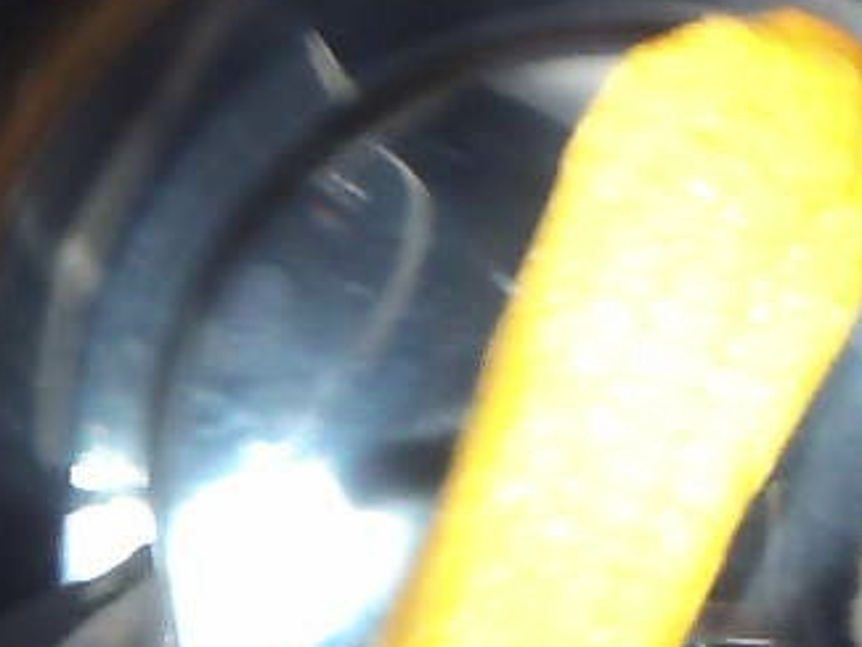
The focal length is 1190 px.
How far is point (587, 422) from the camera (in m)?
0.121
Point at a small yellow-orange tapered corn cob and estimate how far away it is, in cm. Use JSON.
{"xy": [640, 478], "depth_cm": 12.1}
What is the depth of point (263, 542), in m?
0.168
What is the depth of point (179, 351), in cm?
17.0
